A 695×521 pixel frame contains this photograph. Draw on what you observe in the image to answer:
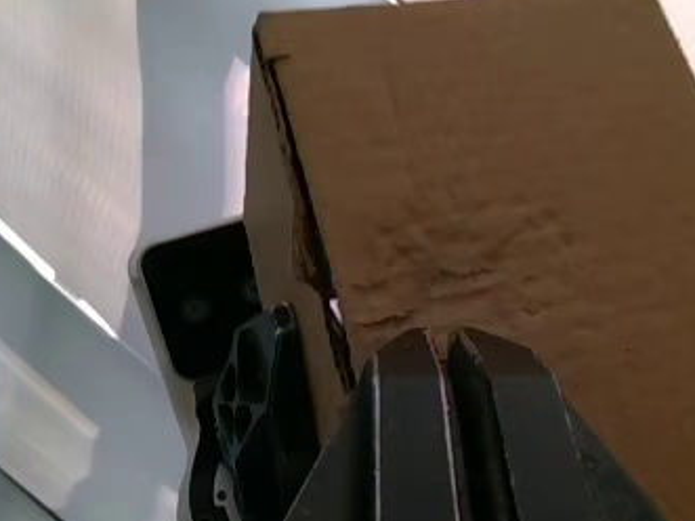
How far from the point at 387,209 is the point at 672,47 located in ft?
0.200

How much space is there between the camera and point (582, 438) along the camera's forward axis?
72 millimetres

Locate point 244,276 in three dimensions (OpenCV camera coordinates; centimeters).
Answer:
(-2.9, 0.5, 23.7)

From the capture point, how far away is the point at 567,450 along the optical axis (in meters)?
0.070

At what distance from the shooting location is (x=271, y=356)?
15.9cm

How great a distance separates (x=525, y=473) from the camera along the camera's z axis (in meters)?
0.068

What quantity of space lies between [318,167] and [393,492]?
0.211 feet

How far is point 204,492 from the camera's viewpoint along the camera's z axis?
20.9cm

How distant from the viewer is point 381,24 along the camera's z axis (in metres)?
0.132

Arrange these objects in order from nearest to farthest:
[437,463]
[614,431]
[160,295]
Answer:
[437,463]
[614,431]
[160,295]

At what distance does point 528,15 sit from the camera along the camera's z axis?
0.138 m

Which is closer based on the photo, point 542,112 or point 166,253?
point 542,112

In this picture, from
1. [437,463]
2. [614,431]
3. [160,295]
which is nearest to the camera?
[437,463]

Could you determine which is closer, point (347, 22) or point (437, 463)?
point (437, 463)

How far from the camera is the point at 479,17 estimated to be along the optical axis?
0.135 metres

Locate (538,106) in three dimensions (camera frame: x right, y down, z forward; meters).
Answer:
(0.030, -0.024, 0.129)

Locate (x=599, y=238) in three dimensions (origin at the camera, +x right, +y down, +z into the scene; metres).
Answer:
(0.037, -0.003, 0.122)

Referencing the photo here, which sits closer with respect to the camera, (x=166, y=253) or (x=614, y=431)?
(x=614, y=431)

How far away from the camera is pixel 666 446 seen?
0.110 m

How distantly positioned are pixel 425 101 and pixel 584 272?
0.035m

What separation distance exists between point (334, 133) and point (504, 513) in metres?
0.071

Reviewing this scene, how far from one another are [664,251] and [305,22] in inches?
2.57

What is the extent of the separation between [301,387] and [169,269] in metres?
0.090
